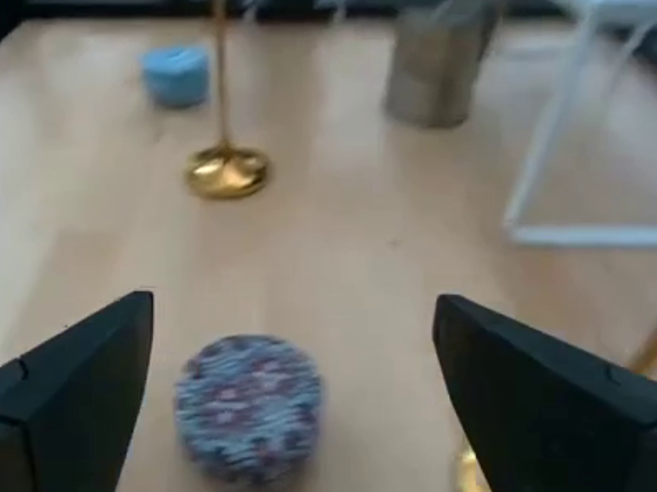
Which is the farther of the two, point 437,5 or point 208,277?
point 437,5

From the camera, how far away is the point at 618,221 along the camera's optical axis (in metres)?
0.39

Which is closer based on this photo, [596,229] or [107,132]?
[596,229]

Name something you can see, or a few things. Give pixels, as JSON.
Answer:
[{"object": "tall shiny gold metal candlestick", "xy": [221, 81]}]

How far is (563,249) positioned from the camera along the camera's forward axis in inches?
14.23

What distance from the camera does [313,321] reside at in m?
0.30

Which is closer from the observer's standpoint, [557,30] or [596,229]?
[596,229]

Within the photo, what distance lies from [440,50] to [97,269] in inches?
11.90

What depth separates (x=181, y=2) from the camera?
2.071ft

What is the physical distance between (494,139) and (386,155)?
0.317 ft

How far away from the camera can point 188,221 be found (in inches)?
13.91

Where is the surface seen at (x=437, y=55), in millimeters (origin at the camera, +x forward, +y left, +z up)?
(427, -83, 149)

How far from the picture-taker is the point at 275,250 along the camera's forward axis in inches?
13.36

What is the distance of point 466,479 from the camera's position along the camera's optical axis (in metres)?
0.24

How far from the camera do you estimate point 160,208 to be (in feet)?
1.19

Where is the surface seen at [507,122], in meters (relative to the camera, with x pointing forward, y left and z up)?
(0.481, -0.151, 0.106)

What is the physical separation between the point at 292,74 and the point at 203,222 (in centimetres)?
24.1

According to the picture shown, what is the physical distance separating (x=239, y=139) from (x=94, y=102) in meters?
0.15
